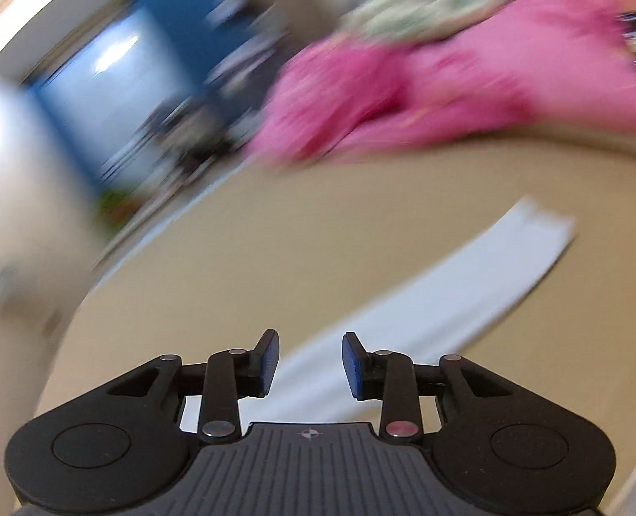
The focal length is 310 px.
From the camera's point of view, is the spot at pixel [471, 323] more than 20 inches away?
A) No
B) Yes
A) No

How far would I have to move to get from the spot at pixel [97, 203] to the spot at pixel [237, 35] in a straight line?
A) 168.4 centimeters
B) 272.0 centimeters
A) 168.4 centimeters

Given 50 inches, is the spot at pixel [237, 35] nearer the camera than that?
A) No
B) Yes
A) No

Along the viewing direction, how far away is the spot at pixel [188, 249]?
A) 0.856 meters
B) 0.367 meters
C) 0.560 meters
A) 0.856 meters

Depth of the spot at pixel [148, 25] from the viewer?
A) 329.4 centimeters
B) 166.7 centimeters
B) 166.7 centimeters

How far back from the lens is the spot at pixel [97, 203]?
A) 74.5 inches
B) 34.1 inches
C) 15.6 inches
A) 74.5 inches

